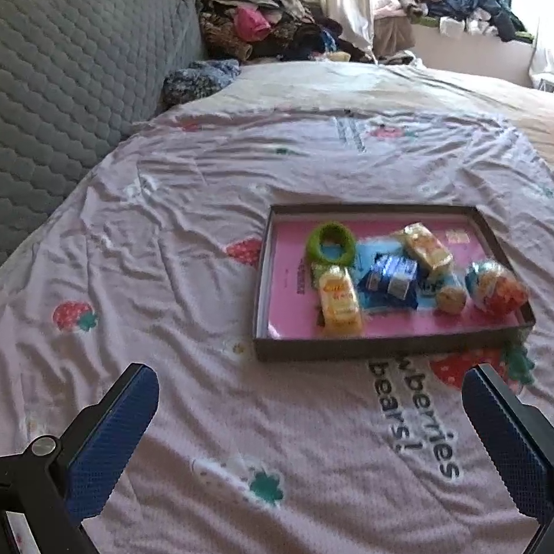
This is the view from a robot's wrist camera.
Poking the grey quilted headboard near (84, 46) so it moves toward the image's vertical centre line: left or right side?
Left.
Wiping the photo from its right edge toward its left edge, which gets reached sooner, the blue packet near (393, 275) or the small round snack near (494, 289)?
The small round snack.
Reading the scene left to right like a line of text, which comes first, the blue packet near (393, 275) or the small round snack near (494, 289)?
The blue packet.
